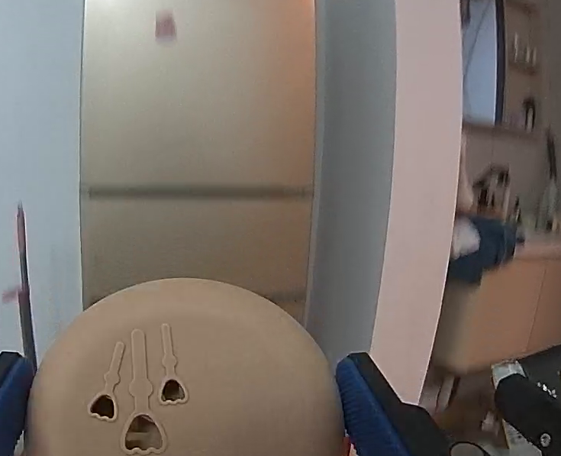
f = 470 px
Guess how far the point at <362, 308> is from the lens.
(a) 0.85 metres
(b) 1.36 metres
(b) 1.36 metres
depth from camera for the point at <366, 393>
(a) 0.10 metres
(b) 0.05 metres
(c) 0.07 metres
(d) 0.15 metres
(a) 0.10 metres
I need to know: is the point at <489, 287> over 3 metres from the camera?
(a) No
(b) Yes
(a) No
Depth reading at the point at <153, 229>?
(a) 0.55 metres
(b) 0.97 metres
(b) 0.97 metres
